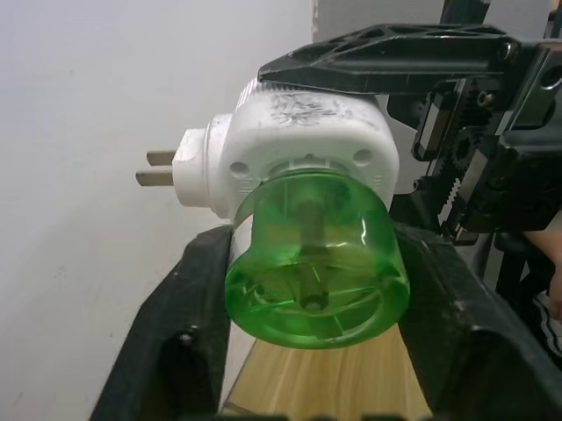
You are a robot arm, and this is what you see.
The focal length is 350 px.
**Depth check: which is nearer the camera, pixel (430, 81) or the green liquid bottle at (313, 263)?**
The green liquid bottle at (313, 263).

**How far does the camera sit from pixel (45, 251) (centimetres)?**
17.4 cm.

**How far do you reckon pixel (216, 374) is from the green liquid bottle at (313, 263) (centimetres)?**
2.9 cm.

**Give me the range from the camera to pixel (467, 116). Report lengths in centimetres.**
10.2 cm.

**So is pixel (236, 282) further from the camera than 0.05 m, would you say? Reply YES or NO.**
YES.

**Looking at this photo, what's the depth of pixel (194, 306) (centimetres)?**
6.3 cm.

